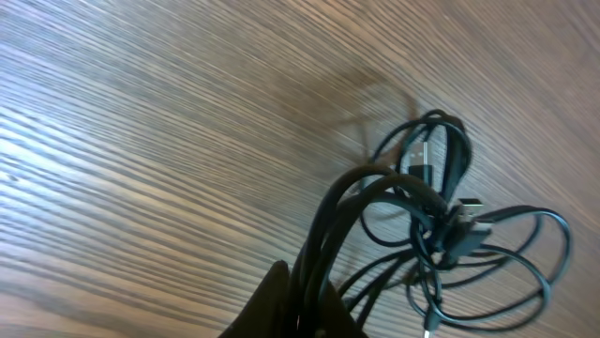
Question: Camera distance of pixel [552, 170]? No need to be exact. Reply in plain English.
Answer: 0.27 metres.

Question: Tell me if pixel [116, 149] is beyond 0.07 metres from the camera. (yes/no)
Answer: yes

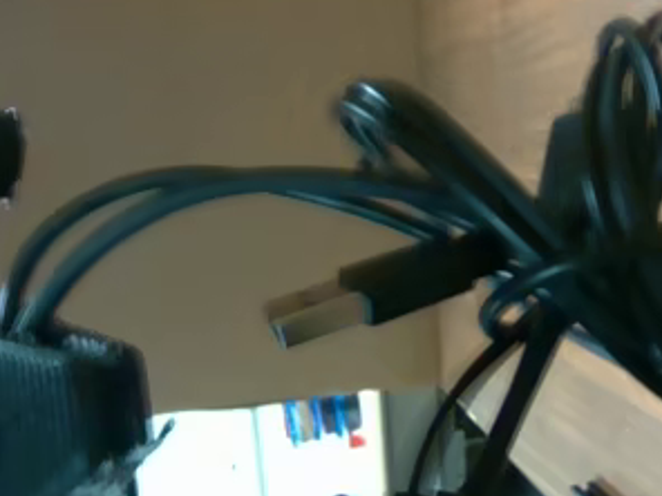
Question: Camera distance of pixel [345, 351]? No need to be exact. Reply in plain English.
Answer: 0.90 metres.

Question: Tell me if pixel [399, 376] is beyond 0.54 metres from the camera. (yes/no)
Answer: yes

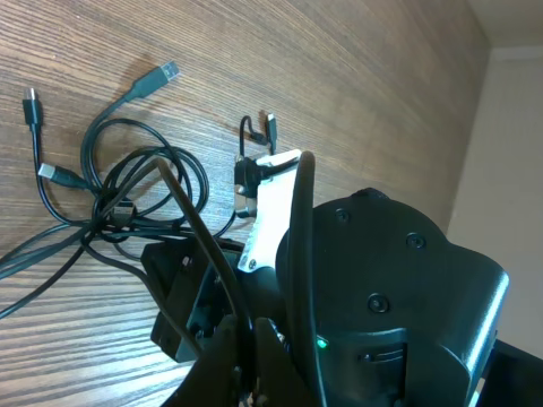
Question: Camera distance of pixel [0, 197]? No need to be exact. Reply in plain English.
Answer: 0.23 metres.

Question: Tell me if pixel [534, 308] is beyond 1 metre from the camera. (yes/no)
Answer: no

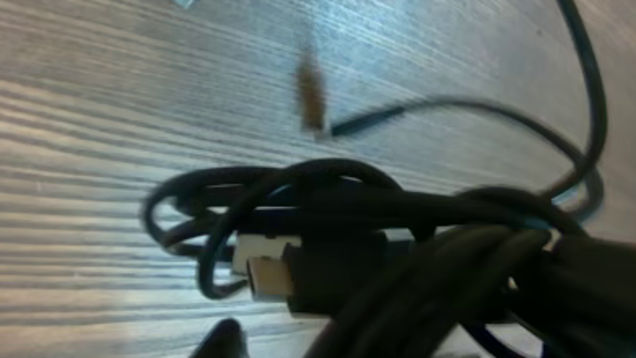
Question: Camera distance of pixel [140, 207]? No need to be exact. Reply in plain English.
Answer: 0.24 metres.

Question: Tell me if pixel [631, 88] is beyond 0.3 metres from the camera. (yes/no)
Answer: yes

